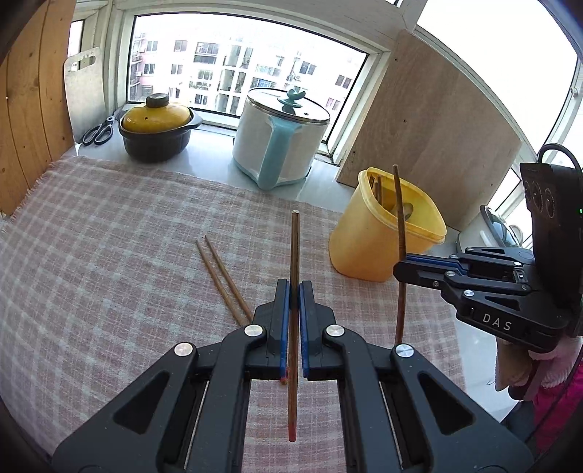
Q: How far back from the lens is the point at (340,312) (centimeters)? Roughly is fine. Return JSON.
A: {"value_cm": 30}
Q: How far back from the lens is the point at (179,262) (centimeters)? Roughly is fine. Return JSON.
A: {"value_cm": 27}
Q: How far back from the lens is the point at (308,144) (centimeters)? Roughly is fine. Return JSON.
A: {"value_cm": 38}
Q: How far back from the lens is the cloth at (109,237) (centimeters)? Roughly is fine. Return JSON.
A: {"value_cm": 25}
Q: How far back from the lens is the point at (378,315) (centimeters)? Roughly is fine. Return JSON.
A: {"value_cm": 31}
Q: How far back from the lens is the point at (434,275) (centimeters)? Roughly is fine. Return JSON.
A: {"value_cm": 14}
